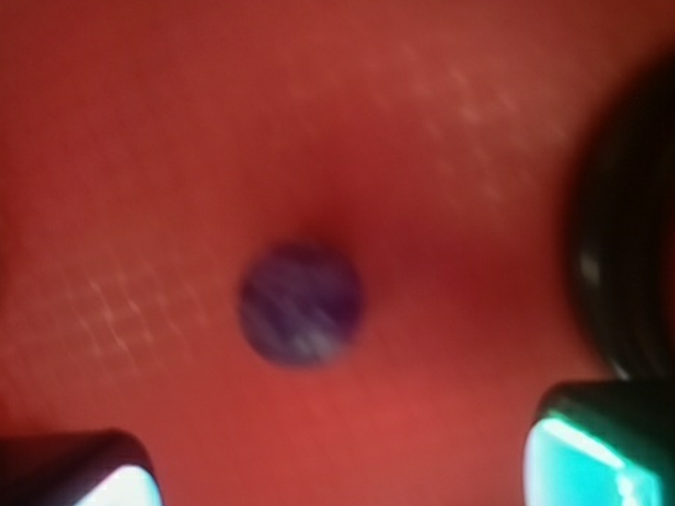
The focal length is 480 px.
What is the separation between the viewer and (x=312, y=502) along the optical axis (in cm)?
12.2

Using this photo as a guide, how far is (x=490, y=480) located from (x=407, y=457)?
22 millimetres

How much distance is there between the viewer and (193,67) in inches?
4.19

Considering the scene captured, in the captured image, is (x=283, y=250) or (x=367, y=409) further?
(x=367, y=409)

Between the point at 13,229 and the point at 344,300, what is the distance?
0.291 feet

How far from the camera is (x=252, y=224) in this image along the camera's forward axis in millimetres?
111

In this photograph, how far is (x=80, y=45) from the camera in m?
0.11

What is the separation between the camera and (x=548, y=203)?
103 millimetres

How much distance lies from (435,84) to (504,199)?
2.9cm

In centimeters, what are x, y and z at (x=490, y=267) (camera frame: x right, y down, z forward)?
(3.4, 0.3, 10.7)

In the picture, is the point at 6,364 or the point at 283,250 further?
the point at 6,364

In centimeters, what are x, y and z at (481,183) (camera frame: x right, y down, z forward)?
(3.1, -1.5, 10.4)

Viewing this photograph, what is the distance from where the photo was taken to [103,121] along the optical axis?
0.363 feet

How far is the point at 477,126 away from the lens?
0.336 ft

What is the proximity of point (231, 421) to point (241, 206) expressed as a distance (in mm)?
55

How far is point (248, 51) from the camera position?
4.13 inches

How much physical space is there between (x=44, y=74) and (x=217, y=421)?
0.09 metres

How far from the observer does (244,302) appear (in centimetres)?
9.2

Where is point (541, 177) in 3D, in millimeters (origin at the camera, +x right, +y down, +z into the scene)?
(44, -16, 103)
